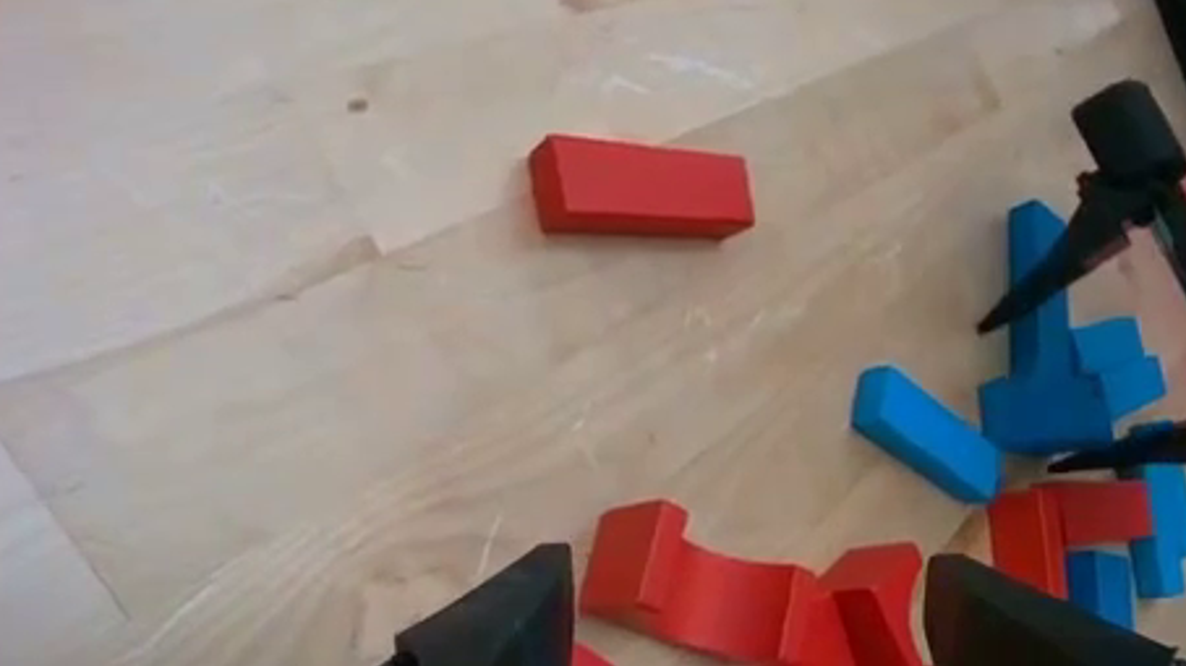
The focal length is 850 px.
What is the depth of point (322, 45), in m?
0.22
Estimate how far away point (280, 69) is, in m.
0.21
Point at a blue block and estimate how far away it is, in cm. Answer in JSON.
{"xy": [899, 416], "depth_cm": 32.1}
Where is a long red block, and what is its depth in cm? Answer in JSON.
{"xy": [719, 607], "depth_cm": 25.0}
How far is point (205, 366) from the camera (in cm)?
19.1
